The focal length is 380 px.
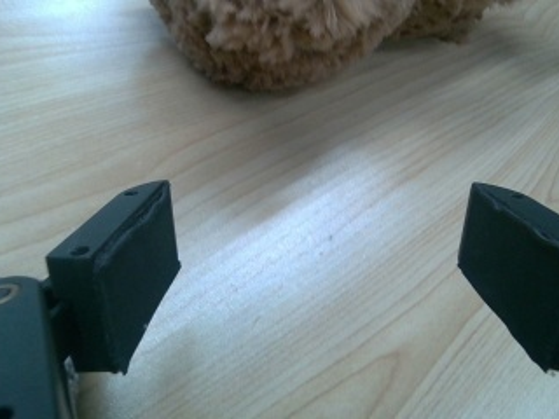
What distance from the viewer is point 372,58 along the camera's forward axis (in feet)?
0.83

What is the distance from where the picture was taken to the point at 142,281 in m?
0.09

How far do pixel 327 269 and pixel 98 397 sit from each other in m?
0.09

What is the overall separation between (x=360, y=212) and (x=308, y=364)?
7.6cm

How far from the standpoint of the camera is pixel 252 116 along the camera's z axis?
0.662 ft

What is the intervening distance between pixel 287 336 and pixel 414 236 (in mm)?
80

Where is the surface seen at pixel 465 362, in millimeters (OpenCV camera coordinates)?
(76, 62, 150)

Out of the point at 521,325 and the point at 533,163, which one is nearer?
the point at 521,325

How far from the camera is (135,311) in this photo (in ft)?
0.28

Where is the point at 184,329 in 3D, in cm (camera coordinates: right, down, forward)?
(-3.4, 4.3, 13.9)

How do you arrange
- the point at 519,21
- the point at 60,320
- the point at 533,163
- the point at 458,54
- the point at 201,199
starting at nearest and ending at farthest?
the point at 60,320 < the point at 201,199 < the point at 533,163 < the point at 458,54 < the point at 519,21

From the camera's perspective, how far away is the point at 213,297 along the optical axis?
146mm

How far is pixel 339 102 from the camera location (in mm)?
222

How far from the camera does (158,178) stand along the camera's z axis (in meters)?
0.17

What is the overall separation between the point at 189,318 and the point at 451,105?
0.21 meters

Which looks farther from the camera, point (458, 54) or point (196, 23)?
point (458, 54)

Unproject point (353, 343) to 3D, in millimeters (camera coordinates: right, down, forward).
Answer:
(29, 52, 147)

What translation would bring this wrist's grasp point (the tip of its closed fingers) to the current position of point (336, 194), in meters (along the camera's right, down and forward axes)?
(0.019, -0.003, 0.077)

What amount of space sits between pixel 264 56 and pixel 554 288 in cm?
15.3

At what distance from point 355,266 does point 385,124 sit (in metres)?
0.10

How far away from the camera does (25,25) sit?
0.21 m

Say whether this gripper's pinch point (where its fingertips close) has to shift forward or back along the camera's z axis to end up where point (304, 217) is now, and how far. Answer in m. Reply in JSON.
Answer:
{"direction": "forward", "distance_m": 0.067}

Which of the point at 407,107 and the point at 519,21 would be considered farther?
the point at 519,21

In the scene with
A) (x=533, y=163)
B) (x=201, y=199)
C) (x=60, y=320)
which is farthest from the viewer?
(x=533, y=163)

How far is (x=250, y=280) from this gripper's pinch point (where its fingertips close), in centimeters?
6.0

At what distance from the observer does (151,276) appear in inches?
3.61

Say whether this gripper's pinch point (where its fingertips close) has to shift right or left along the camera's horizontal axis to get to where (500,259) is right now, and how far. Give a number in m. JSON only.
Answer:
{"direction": "right", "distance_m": 0.043}
